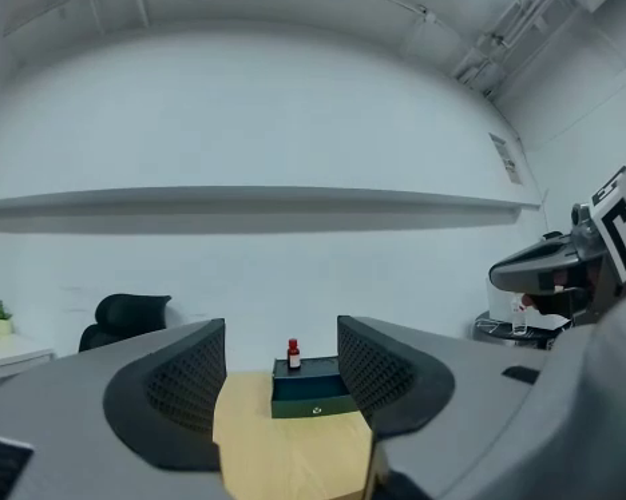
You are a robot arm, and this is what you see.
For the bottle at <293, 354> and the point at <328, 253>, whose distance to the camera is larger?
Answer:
point at <328, 253>
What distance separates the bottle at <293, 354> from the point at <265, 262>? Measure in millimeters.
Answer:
385
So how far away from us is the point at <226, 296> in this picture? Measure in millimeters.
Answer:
783
